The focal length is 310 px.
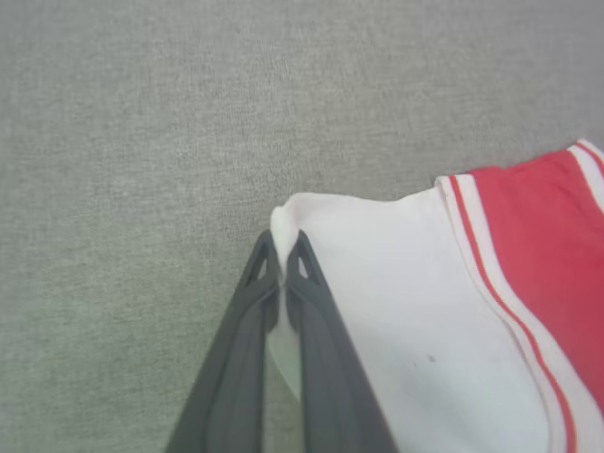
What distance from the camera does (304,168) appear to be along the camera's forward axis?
15.3cm

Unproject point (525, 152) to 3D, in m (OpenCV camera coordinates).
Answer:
(0.121, -0.040, 0.165)

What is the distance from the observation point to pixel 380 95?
167mm

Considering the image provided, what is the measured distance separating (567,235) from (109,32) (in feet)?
0.888

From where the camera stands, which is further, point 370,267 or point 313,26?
point 313,26

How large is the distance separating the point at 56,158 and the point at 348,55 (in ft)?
0.540

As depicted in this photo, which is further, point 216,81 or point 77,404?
point 216,81

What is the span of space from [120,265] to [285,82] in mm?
125

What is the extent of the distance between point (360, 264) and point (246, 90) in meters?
0.108

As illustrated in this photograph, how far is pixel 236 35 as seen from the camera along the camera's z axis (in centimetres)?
17.2

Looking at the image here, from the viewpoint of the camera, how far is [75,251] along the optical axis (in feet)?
0.445

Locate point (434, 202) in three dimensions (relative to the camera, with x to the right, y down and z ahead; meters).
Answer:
(0.065, -0.012, 0.153)

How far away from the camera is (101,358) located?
0.127 meters

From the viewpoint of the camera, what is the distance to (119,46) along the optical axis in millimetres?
166

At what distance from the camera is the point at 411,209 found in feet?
0.498

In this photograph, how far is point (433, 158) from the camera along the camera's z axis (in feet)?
0.524

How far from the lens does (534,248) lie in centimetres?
14.8

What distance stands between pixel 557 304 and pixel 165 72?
22.8 cm

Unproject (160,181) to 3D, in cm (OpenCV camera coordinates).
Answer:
(-6.9, -2.2, 14.6)

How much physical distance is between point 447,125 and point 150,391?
19.2 centimetres
